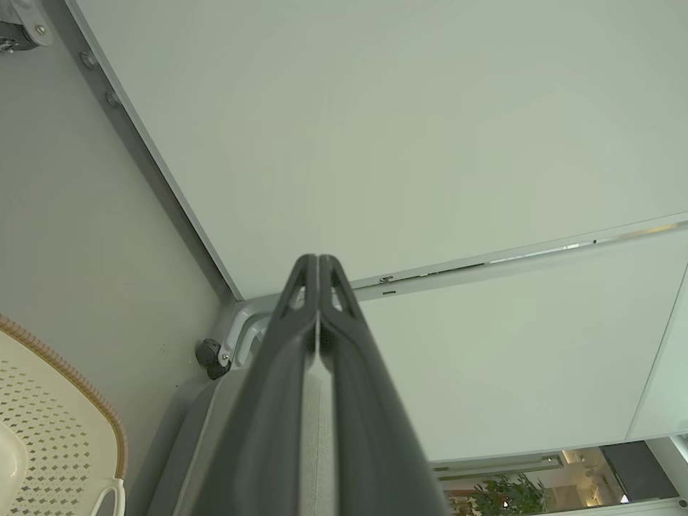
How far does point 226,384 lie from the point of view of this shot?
28 inches

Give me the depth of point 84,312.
22 inches

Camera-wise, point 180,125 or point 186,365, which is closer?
Point 180,125

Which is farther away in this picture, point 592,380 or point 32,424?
Point 592,380

